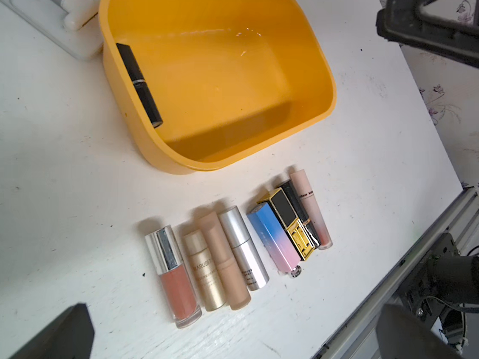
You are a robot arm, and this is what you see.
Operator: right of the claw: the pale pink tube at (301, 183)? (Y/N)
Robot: Y
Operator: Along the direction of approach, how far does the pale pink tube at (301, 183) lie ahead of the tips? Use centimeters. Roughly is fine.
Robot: ~23 cm
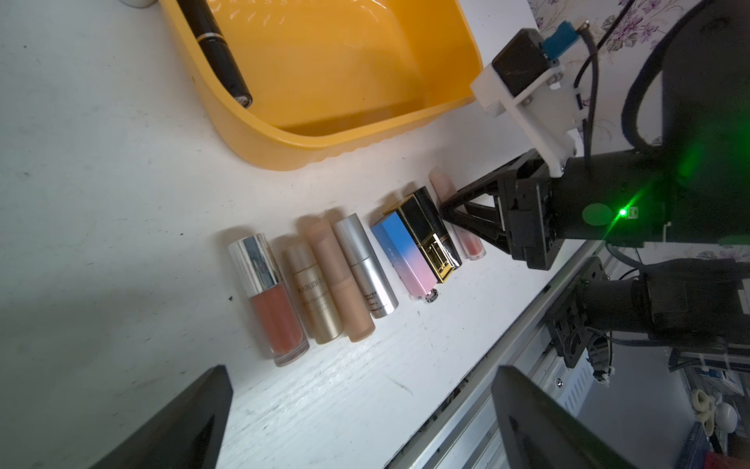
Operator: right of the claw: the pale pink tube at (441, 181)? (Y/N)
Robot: Y
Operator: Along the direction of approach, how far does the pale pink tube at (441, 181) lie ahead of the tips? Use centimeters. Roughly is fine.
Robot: ~21 cm
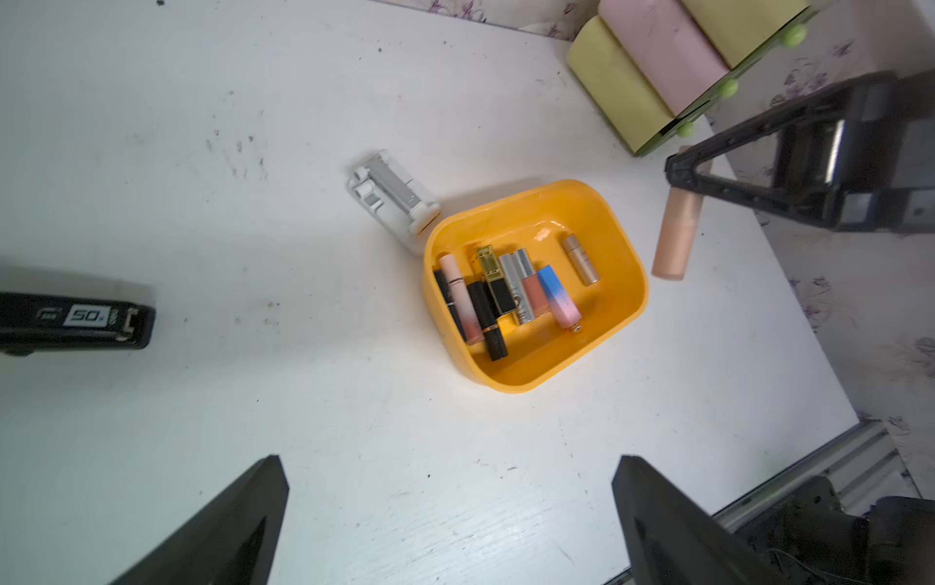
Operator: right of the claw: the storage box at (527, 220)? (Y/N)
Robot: Y
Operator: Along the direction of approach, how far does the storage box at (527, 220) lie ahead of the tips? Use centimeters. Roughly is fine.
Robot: ~34 cm
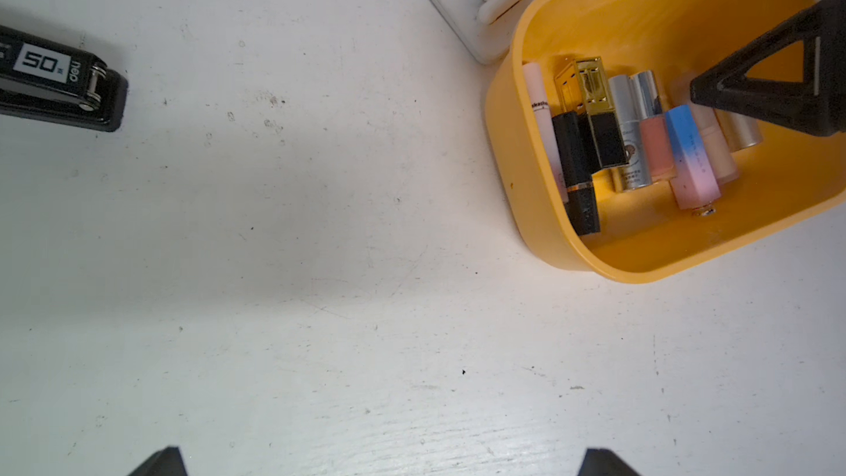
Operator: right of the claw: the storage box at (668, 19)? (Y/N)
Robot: Y
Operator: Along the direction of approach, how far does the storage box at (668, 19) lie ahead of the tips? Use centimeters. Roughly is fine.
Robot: ~26 cm
